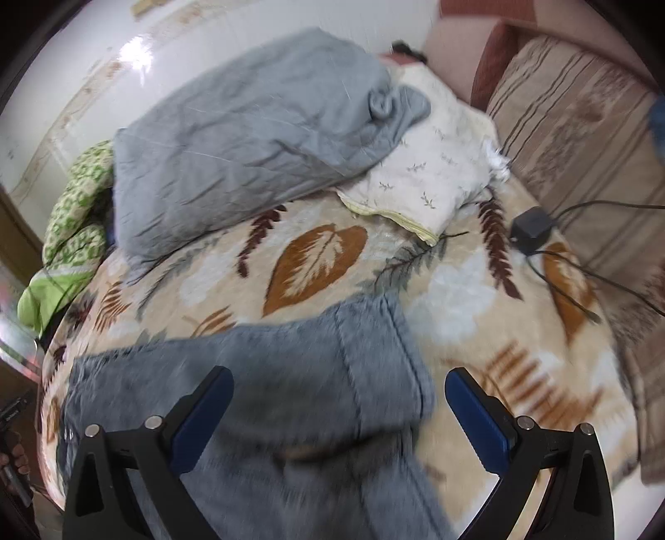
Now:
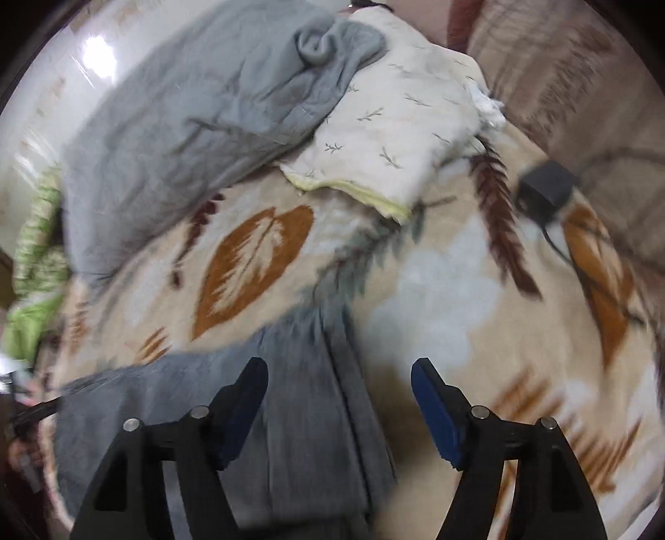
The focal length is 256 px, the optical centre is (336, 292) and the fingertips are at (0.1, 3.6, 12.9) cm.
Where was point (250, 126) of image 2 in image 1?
[326, 158]
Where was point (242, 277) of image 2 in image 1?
[310, 272]
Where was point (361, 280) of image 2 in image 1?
[405, 280]
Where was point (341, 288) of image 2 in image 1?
[392, 283]
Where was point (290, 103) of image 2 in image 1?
[357, 146]
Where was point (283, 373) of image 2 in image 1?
[361, 332]
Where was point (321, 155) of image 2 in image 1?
[375, 190]
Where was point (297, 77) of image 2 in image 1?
[366, 127]
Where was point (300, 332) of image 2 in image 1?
[372, 307]
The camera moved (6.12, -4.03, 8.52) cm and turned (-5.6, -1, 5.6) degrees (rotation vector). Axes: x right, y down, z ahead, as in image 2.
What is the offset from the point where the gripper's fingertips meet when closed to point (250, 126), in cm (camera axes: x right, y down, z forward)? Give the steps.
Match in image 1: (326, 158)
Lens distortion: too large to triangulate
Depth by eye ≈ 21.9 cm
Right of the camera ≈ -9.2 cm
Down from the camera ≈ -17.8 cm
From the fingertips = (right, down, depth) - fingertips = (-9.2, -17.8, 21.9) - (0.1, 3.6, 12.9) = (-9.3, -21.4, 9.0) cm
Is that point where the fingertips would close? no
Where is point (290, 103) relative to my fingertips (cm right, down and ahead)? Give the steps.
Match in image 1: (357, 146)
Lens distortion: too large to triangulate
Depth by eye ≈ 21.0 cm
Right of the camera ≈ -4.8 cm
Down from the camera ≈ -19.8 cm
From the fingertips = (right, down, depth) - fingertips = (-4.8, -19.8, 21.0) - (0.1, 3.6, 12.9) = (-4.9, -23.4, 8.1) cm
Is that point where the fingertips would close? no
